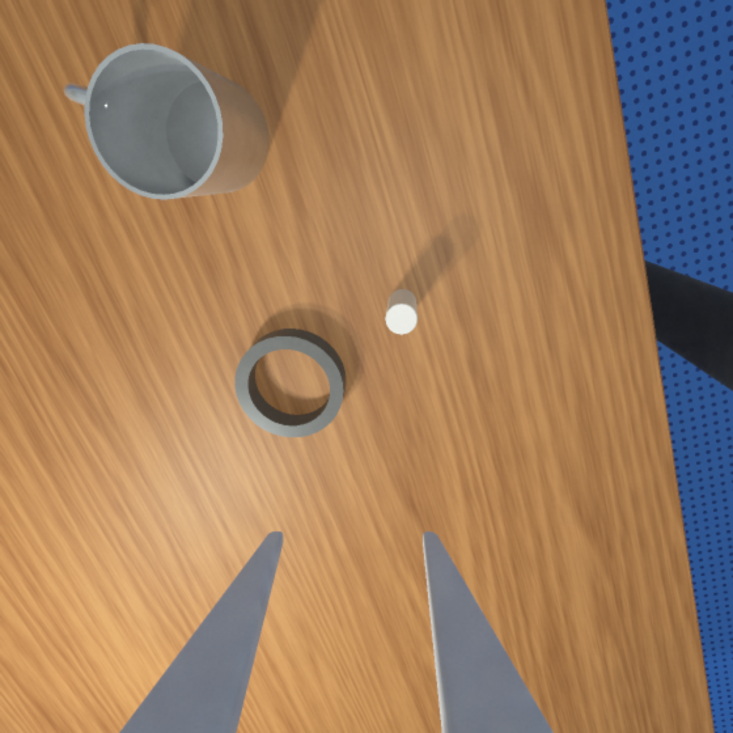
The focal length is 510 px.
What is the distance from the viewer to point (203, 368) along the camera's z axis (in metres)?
0.494

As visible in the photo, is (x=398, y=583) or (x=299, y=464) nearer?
(x=299, y=464)

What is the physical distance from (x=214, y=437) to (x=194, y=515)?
10.1cm

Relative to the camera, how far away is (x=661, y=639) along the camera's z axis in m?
0.568

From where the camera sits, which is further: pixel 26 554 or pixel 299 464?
pixel 26 554

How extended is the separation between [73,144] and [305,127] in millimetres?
198

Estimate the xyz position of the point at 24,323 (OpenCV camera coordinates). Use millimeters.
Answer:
(-329, -41, 492)

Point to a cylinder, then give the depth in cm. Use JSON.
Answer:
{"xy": [402, 312], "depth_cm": 40.3}

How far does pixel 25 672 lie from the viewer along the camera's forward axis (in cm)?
66.7

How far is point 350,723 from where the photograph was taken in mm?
654

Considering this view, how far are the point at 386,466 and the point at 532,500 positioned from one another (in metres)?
0.151

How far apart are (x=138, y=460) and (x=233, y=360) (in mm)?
161

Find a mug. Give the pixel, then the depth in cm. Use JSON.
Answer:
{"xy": [172, 125], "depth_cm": 41.6}

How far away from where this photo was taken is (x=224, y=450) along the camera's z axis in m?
0.525

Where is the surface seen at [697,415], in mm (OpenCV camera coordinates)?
(882, 131, 1369)

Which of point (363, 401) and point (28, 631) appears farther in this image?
point (28, 631)

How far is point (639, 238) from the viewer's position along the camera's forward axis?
423 mm

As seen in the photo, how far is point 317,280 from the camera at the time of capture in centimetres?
45.6

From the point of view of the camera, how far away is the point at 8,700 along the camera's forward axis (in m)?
0.690
